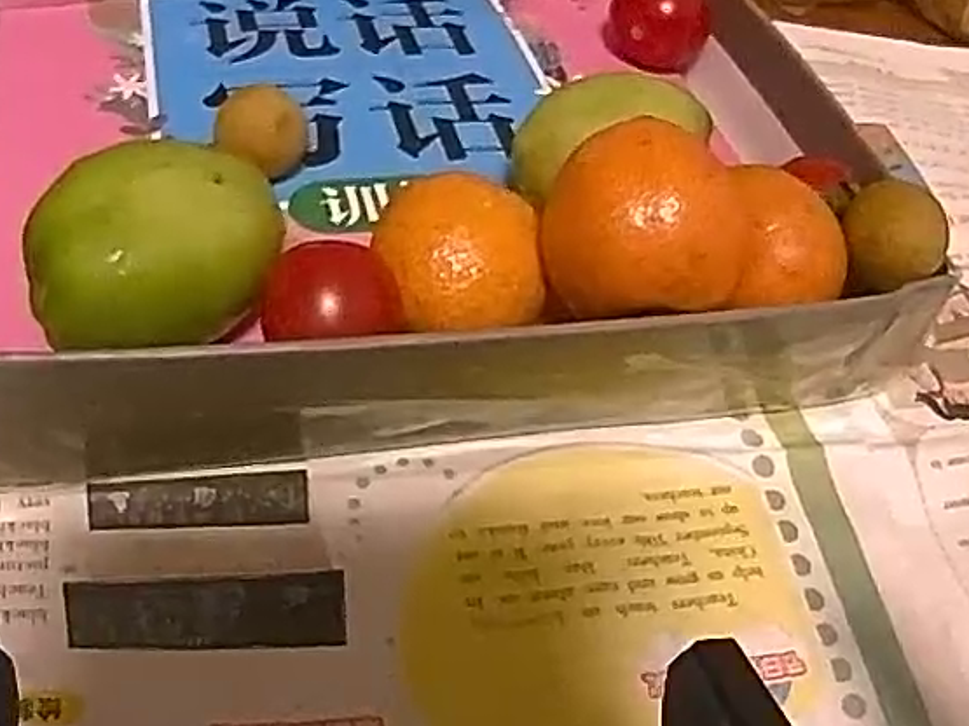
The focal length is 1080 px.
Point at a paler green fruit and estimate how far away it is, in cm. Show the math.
Position in the image: (154, 239)
Edges: (23, 248), (281, 237)
Span in the image = √((281 − 23)² + (248 − 237)²) = 258 px
Actual span ≈ 5.0 cm
Depth = focal length × actual span ÷ span in the image = 1080 × 5.0 ÷ 258 = 20.9 cm
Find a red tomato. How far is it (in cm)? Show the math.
Position in the image: (329, 287)
Edges: (263, 292), (395, 286)
Span in the image = √((395 − 263)² + (292 − 286)²) = 132 px
Actual span ≈ 2.5 cm
Depth = focal length × actual span ÷ span in the image = 1080 × 2.5 ÷ 132 = 20.5 cm
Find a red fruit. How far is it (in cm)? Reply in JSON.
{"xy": [657, 20], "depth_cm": 30.2}
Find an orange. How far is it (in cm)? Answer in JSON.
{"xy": [648, 224], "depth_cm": 19.3}
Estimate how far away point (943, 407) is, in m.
0.247
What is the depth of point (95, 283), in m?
0.194
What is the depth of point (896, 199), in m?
0.216
